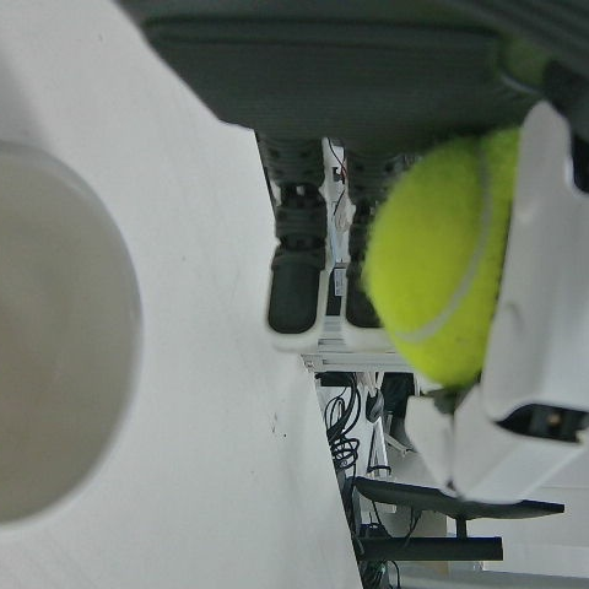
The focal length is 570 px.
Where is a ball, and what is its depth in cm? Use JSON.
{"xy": [455, 264], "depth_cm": 9.5}
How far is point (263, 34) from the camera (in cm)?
7.9
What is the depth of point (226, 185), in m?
0.46
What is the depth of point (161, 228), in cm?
36.1
